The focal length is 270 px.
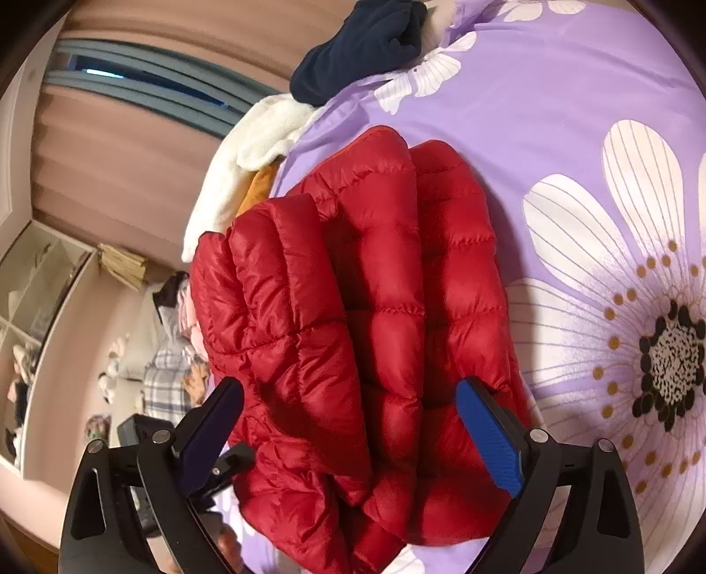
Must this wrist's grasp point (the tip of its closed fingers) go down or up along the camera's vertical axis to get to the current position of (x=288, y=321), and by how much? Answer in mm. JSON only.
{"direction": "up", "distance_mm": 30}

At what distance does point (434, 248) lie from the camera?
12.0cm

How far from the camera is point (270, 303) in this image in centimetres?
10.5

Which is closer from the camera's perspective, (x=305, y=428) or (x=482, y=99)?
(x=305, y=428)

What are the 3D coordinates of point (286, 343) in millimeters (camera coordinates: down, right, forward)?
(15, -25, 101)

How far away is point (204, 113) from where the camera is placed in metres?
0.916

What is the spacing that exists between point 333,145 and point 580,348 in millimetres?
496

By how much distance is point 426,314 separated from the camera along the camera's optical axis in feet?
0.371

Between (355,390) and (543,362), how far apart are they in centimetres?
9.1

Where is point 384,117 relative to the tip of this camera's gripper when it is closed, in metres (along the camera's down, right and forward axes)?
(-0.337, 0.051, 0.233)

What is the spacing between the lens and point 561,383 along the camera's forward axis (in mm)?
94

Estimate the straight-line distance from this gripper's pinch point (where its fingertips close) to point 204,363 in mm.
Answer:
1019

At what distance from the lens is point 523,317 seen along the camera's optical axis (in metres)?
0.121

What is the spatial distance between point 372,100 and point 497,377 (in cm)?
47.0

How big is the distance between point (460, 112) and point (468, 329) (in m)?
0.237

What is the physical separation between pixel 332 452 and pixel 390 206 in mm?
105

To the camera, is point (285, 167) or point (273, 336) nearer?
point (273, 336)

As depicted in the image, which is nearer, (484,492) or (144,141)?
(484,492)

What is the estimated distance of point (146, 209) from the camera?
47.54 inches

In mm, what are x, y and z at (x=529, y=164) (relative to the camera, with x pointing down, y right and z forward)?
(-92, 117, 135)

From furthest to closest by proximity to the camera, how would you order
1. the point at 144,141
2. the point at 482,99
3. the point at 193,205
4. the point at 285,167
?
the point at 193,205 → the point at 144,141 → the point at 285,167 → the point at 482,99

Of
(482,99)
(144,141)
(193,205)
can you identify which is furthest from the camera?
(193,205)

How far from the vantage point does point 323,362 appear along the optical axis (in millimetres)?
102

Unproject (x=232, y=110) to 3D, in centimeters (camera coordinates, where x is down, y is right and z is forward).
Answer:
(-90.3, -56.1, 94.3)

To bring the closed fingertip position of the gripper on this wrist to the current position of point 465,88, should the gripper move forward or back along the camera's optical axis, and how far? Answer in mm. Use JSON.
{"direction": "forward", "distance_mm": 82}

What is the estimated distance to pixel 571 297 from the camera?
10.0 cm

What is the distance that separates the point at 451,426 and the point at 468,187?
11.9 centimetres
